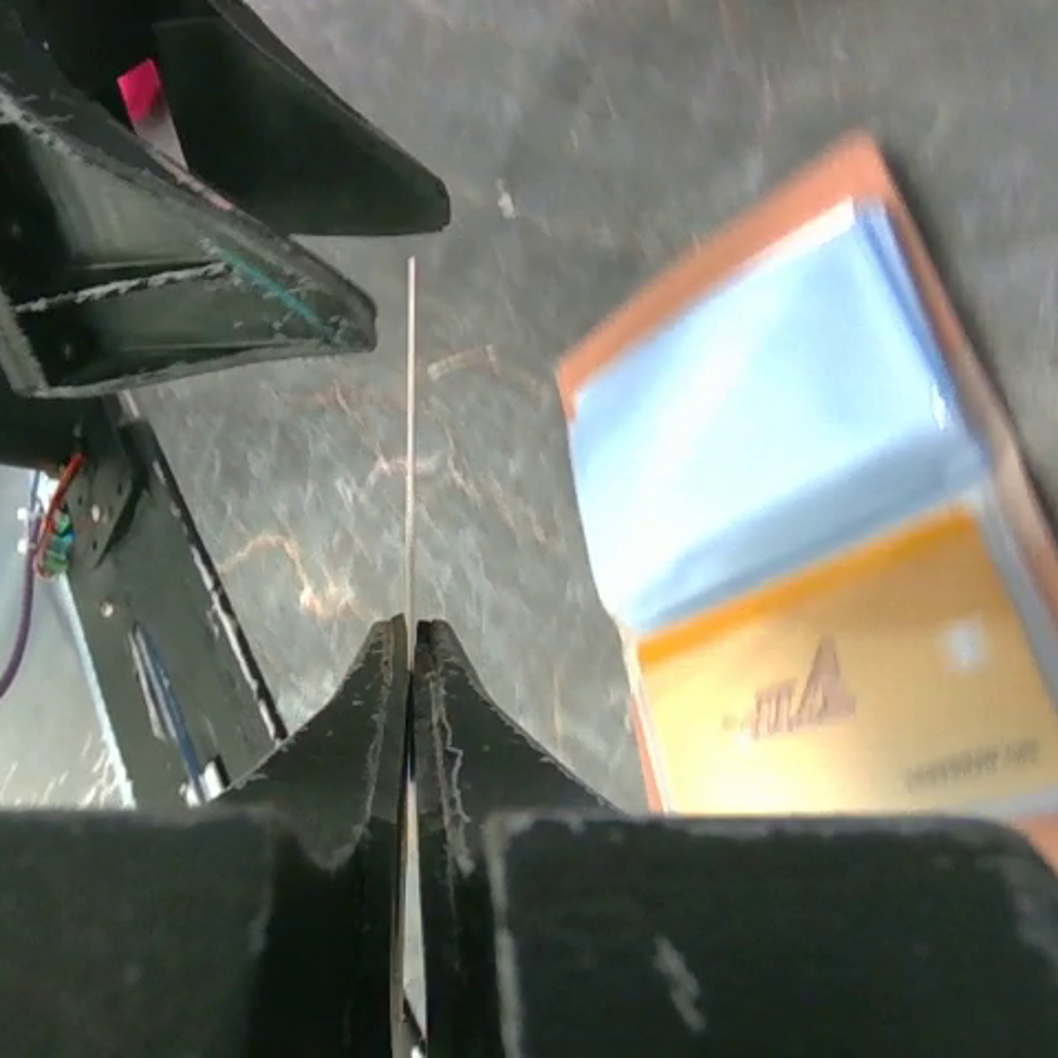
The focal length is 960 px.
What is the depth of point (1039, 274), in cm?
18.9
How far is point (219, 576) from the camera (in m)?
0.438
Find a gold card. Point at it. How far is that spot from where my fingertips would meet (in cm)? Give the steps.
Where the fingertips would meet: at (412, 639), depth ≈ 15.0 cm
Gold card: at (845, 695), depth ≈ 19.6 cm
Forward = object depth − fingertip depth = 19.6 − 15.0 = 4.6 cm
Right of the fingertips ≈ 8.9 cm
Down from the fingertips ≈ 1.7 cm
Distance = √(forward² + right² + down²) = √(4.6² + 8.9² + 1.7²) = 10.2 cm
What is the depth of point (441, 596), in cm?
31.6
